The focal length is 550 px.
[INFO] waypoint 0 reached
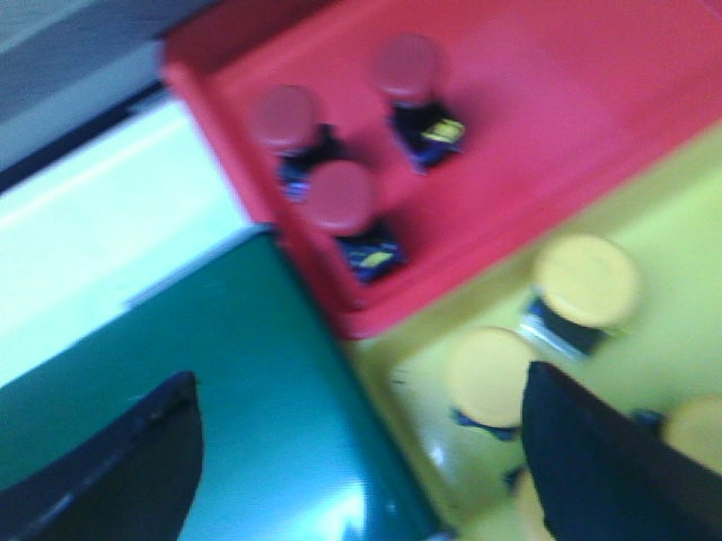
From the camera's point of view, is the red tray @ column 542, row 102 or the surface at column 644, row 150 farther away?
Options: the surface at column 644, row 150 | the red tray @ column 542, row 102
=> the red tray @ column 542, row 102
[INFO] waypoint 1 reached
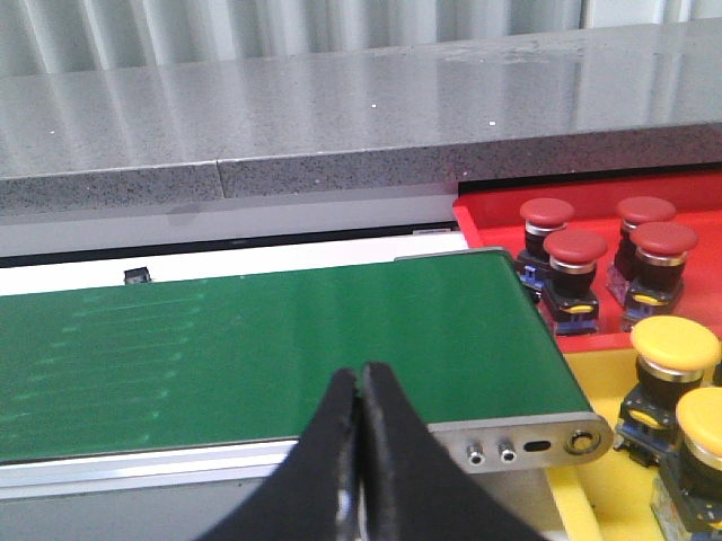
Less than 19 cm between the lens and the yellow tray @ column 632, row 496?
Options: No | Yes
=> No
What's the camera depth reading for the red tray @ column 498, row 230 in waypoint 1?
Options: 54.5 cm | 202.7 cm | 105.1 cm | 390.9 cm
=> 54.5 cm
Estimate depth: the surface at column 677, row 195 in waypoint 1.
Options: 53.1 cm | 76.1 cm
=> 53.1 cm
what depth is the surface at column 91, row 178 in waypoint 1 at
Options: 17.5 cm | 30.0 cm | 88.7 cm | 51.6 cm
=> 51.6 cm
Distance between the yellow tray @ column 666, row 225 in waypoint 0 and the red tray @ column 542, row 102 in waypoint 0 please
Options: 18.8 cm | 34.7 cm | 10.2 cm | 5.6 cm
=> 10.2 cm
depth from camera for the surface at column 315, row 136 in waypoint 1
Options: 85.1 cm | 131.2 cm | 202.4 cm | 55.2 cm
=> 55.2 cm
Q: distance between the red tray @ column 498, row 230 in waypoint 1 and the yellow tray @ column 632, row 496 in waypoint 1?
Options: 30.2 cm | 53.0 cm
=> 30.2 cm
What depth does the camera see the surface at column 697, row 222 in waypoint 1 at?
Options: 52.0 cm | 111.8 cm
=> 52.0 cm
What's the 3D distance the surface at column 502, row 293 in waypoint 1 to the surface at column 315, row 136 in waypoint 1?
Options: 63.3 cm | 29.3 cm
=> 29.3 cm
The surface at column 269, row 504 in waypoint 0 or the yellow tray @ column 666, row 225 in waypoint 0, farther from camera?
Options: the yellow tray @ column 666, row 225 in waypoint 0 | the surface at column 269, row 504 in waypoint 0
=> the yellow tray @ column 666, row 225 in waypoint 0
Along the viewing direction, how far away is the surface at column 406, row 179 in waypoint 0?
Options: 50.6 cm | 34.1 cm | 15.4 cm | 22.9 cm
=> 34.1 cm
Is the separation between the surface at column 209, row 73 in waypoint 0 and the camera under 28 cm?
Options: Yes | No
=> No
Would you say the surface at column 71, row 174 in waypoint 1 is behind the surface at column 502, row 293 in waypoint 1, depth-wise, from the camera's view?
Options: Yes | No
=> Yes
